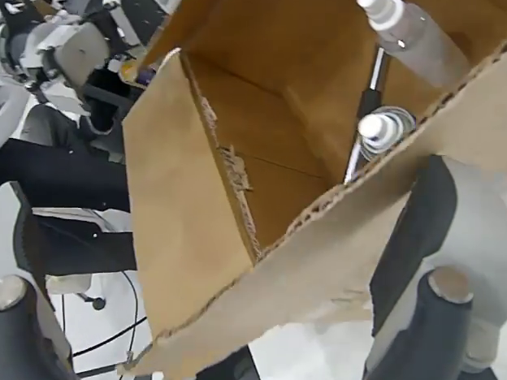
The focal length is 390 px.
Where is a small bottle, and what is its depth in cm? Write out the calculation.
Position in the image: (404, 28)
Opposite edges: (391, 55), (429, 17)
Size in the image = sqrt((429 - 391)**2 + (55 - 17)**2) = 54 px
Actual size ~ 3.8 cm
Distance from the camera = focal length * actual size / size in the image = 390 * 3.8 / 54 = 27.4 cm
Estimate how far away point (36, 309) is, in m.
0.08
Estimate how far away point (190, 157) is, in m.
0.34
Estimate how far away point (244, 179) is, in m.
0.32
